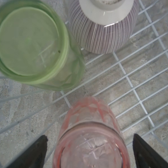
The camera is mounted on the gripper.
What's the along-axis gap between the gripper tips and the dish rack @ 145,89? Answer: about 0.103 metres
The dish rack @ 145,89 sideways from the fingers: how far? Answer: right 0.116 metres
